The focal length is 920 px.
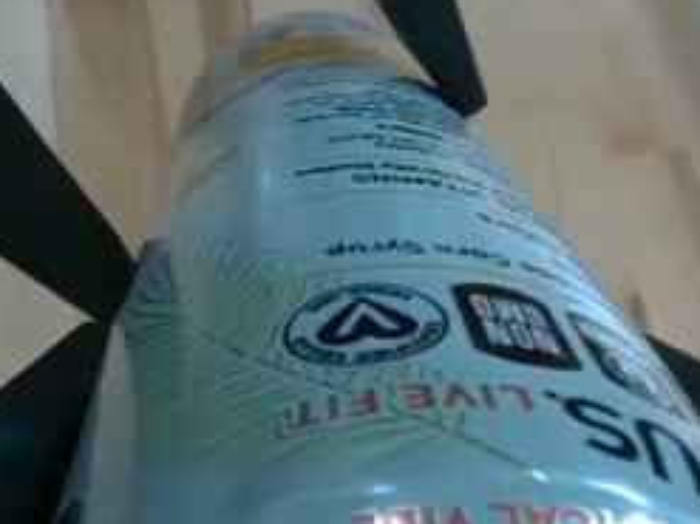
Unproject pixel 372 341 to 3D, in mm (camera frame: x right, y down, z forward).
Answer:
(2, 6, 68)

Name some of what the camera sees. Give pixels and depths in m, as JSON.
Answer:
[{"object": "tilted can", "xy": [375, 380], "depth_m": 0.064}]

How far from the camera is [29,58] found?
14.51 inches

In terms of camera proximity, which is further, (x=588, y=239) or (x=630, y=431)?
(x=588, y=239)

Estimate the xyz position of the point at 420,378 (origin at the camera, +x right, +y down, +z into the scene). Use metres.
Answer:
(0.005, 0.008, 0.064)

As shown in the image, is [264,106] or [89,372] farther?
[264,106]

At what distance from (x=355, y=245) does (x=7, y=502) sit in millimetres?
35

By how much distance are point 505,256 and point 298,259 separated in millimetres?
18

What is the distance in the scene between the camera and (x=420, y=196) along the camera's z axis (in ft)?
0.295

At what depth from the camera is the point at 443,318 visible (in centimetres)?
7.1

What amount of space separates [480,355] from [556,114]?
35.2cm

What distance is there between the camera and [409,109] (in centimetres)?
11.5

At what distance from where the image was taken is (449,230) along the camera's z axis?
84mm

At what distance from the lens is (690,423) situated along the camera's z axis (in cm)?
7.1

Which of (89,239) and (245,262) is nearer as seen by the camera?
(245,262)

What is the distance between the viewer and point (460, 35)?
0.125 m

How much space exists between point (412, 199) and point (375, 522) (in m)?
0.041

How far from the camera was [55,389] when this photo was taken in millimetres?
86
